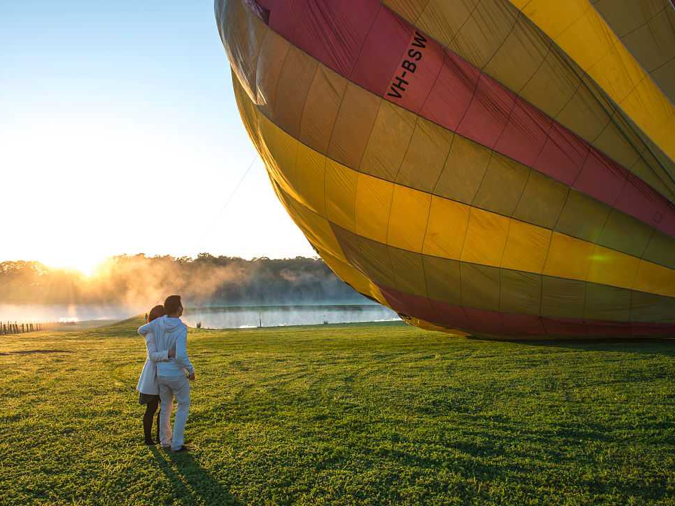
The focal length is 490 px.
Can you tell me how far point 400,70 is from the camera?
6.95 m

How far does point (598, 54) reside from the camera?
21.3 feet

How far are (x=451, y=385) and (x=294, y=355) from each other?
4.17 m

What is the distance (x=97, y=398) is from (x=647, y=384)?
6920mm

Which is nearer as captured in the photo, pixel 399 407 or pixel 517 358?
pixel 399 407

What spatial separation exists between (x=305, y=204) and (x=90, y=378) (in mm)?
4751

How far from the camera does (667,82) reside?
644 centimetres

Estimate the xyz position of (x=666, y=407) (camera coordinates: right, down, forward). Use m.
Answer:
(3.35, 1.58, 5.05)

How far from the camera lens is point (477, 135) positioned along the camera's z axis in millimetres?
6946

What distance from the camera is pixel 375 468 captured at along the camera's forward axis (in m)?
3.86

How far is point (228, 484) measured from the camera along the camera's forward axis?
12.0 feet

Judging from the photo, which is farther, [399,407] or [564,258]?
[564,258]

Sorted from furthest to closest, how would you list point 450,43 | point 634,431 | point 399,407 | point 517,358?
point 517,358 > point 450,43 > point 399,407 > point 634,431

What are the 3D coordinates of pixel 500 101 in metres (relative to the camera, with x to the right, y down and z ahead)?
(2.25, -2.09, 6.80)

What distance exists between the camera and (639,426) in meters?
4.55

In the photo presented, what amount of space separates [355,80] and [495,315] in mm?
4400

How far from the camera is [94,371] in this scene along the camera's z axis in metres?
8.54

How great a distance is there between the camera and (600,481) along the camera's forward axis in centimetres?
352

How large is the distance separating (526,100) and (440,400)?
165 inches

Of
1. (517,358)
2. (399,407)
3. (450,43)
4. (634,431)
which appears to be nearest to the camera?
(634,431)

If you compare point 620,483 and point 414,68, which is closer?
point 620,483

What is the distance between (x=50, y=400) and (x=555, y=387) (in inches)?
251

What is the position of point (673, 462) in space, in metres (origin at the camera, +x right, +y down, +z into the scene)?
(2.54, 1.58, 3.74)
